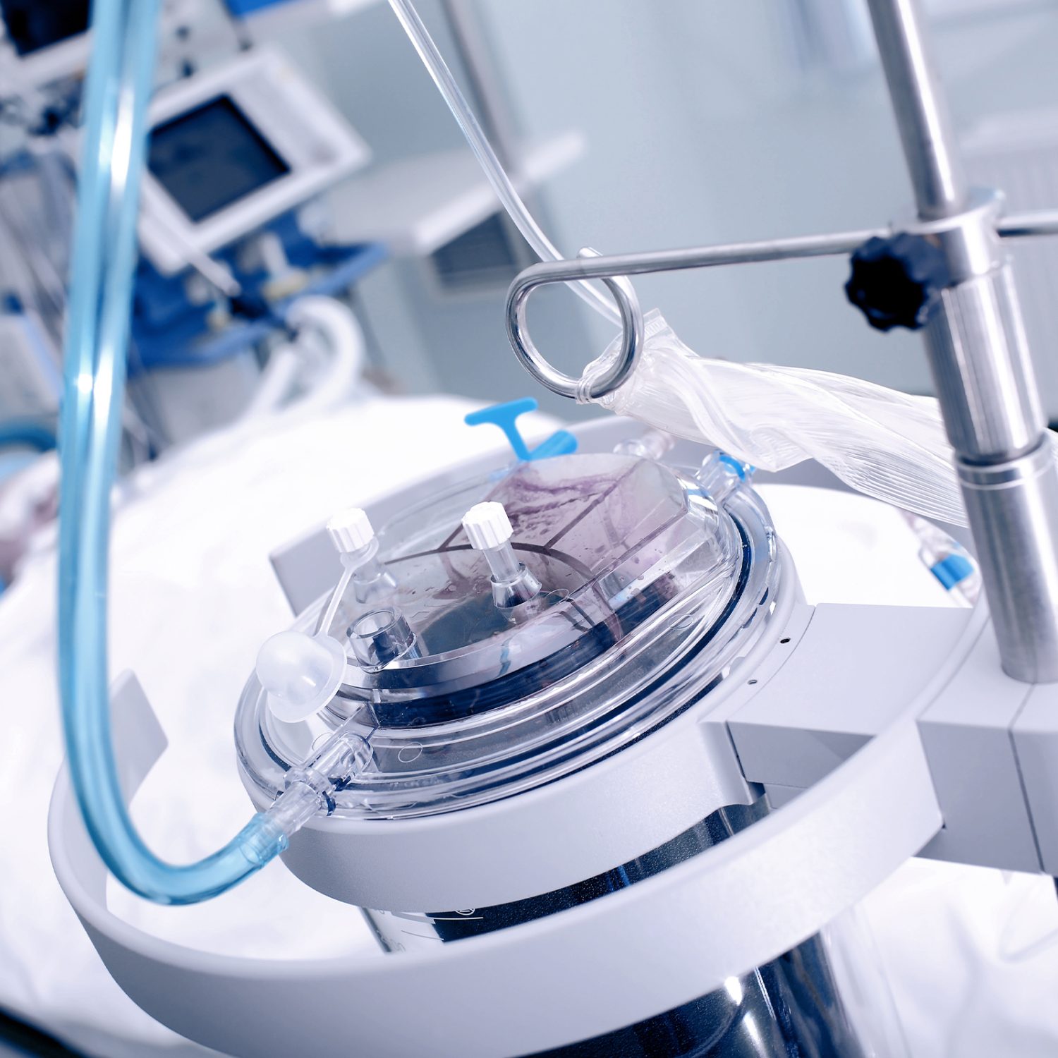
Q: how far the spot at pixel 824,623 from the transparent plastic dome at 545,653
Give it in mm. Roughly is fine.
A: 61
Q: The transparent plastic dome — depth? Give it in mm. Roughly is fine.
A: 383
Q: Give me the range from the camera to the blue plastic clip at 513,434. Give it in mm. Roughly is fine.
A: 465
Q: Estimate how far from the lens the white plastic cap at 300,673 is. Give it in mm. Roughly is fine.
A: 377
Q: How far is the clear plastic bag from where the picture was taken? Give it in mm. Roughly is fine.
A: 397
